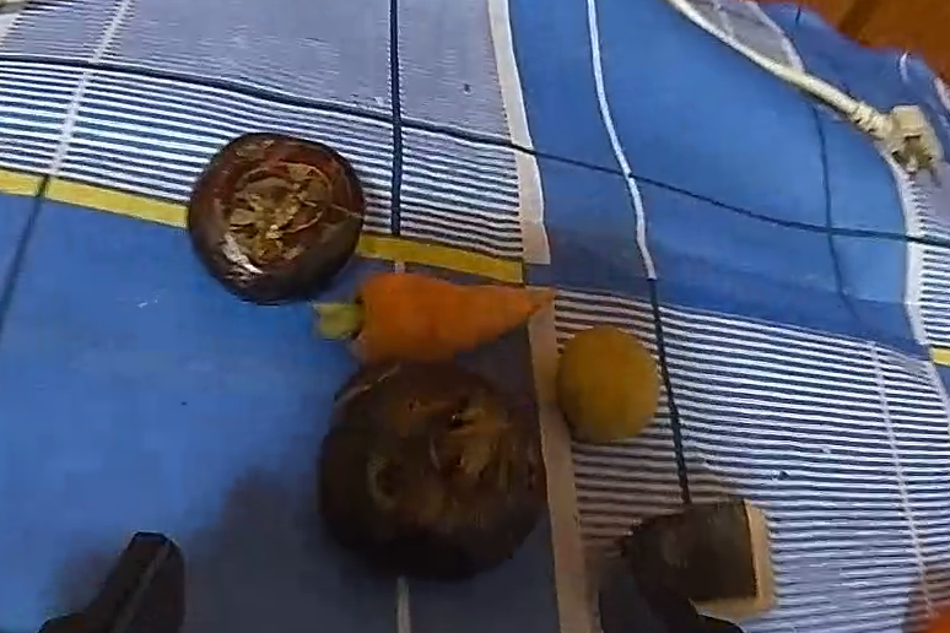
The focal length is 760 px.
If you flipped this picture across its vertical axis, on which side of the yellowish fruit at column 605, row 388 would the large dark round fruit at column 428, row 482 be: right or left?
right

Sweeping the large dark round fruit at column 428, row 482 closer to the yellowish fruit at column 605, row 388: fingers go on which side of the large dark round fruit at column 428, row 482, right or left, in the camera view?
left

